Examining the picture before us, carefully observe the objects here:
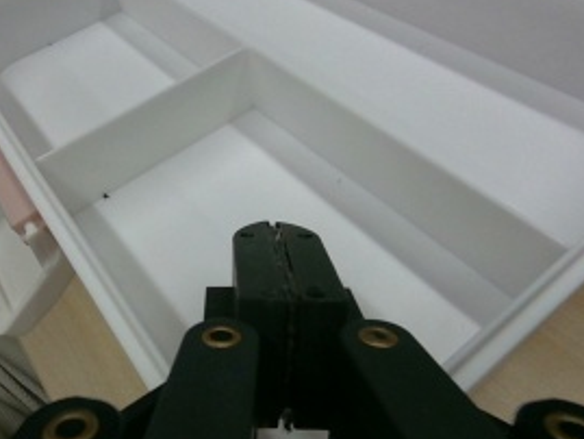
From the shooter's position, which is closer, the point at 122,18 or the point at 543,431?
the point at 543,431

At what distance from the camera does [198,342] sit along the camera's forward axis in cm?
6.5

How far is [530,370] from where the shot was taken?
21.2 cm

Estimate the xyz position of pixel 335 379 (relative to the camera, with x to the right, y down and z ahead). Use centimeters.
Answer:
(0.6, 2.4, 7.3)

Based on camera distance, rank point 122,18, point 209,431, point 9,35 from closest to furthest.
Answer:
1. point 209,431
2. point 9,35
3. point 122,18

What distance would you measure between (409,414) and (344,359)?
0.045 feet

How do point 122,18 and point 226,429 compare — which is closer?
point 226,429

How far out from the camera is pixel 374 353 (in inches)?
2.60

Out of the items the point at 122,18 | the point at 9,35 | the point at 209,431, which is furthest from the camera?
the point at 122,18

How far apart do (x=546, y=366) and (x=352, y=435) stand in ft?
0.593

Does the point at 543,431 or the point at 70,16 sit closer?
the point at 543,431

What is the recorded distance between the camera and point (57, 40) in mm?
208

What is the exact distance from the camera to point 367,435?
61 mm

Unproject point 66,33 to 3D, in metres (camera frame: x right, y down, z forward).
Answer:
(-0.105, -0.086, 0.209)

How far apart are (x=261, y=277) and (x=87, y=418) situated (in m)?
0.036

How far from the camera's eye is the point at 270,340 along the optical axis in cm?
7.5

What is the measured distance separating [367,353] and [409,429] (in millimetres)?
14

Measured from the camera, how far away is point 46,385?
21.0 cm

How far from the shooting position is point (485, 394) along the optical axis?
0.674 ft

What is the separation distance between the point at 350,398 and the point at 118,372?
0.589ft

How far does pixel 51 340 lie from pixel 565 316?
24.5 cm

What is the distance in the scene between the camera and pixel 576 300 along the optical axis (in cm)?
23.2

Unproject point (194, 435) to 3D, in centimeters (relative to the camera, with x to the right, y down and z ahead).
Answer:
(-1.0, 2.3, 4.9)
